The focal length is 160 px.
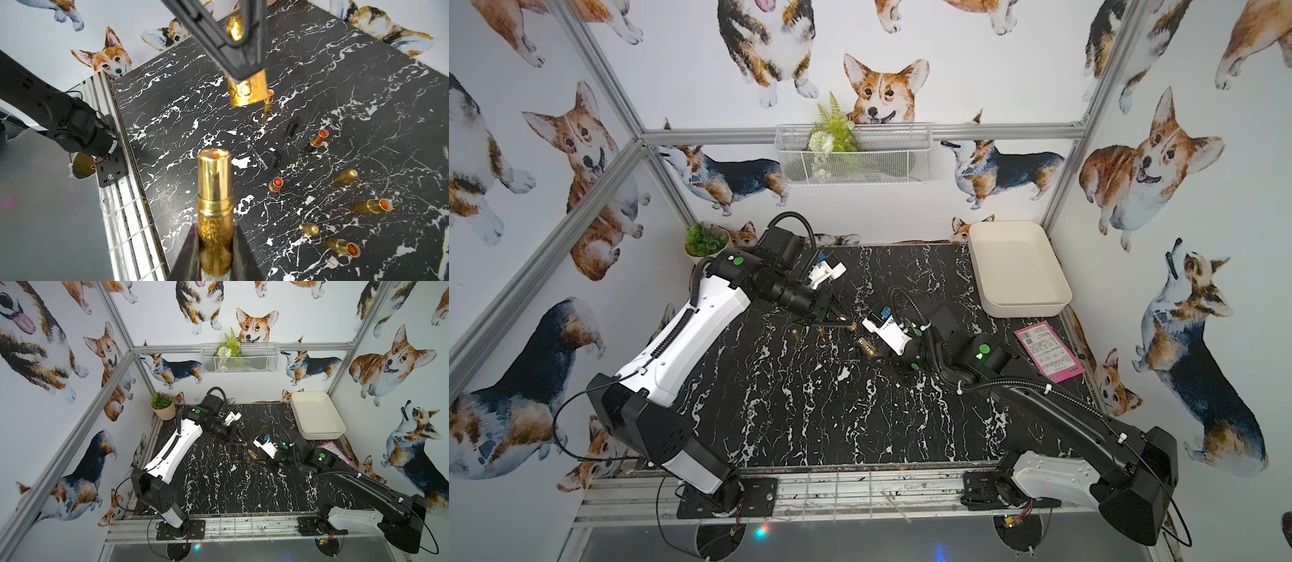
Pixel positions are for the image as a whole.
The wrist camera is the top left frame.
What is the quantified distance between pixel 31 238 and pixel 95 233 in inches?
6.27

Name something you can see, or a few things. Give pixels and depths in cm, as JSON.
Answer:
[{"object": "lipstick", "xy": [213, 179], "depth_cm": 6.8}]

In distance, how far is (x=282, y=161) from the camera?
0.333 m

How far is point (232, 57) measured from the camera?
6.5 cm

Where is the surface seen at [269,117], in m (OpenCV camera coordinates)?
(0.124, -0.054, 0.380)

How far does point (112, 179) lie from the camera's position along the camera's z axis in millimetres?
370

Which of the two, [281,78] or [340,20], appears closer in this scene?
[281,78]

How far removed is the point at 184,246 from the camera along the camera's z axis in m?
0.069

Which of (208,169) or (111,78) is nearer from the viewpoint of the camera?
(208,169)

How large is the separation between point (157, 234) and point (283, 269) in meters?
0.247

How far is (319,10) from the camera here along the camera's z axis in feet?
1.646

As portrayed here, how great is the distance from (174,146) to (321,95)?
0.376m

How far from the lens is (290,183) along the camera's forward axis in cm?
31.2

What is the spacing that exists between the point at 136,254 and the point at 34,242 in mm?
255

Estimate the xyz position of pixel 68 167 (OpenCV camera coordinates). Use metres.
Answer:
(-0.394, 0.063, 0.415)

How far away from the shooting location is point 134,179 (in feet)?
1.225

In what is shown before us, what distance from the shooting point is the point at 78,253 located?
1.072 feet

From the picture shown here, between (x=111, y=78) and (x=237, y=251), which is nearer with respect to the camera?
(x=237, y=251)
